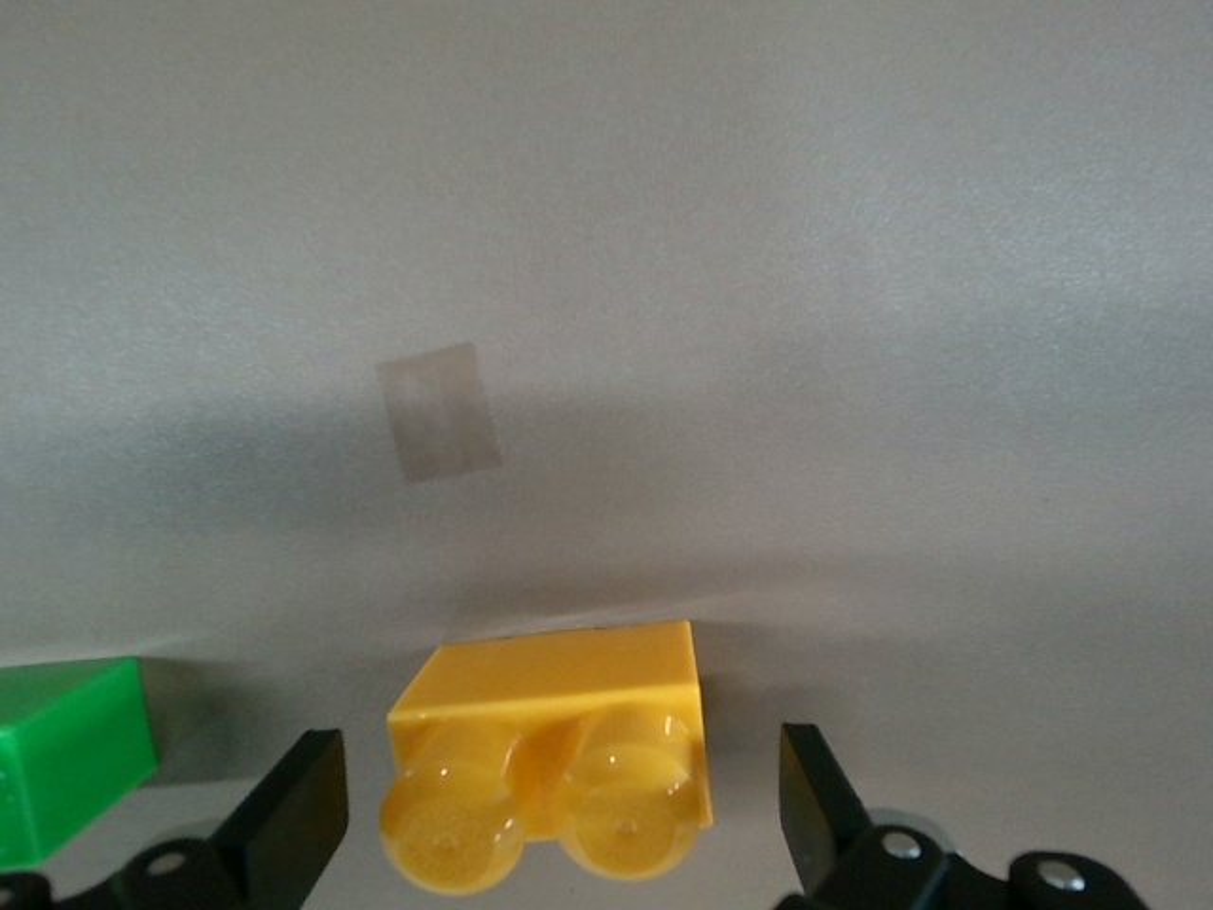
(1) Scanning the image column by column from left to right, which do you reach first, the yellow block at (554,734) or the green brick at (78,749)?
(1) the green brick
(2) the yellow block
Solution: (1) the green brick
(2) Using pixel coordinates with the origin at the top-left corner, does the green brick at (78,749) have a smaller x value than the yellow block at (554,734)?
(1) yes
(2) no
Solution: (1) yes
